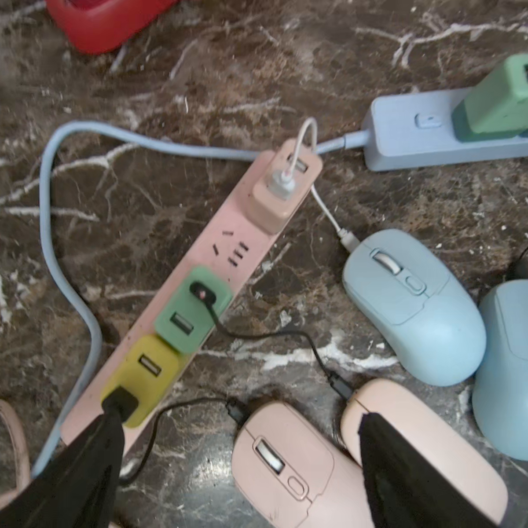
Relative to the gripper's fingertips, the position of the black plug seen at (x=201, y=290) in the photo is higher.
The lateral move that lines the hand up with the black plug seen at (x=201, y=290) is 0.7 inches left.
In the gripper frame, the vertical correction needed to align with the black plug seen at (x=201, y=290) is 0.4 inches up.
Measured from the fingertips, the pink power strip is 5.1 inches away.
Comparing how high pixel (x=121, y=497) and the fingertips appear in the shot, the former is lower.
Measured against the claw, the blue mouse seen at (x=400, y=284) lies right.
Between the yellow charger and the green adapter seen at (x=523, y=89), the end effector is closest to the yellow charger.
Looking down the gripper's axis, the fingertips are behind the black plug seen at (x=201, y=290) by 2.5 inches.
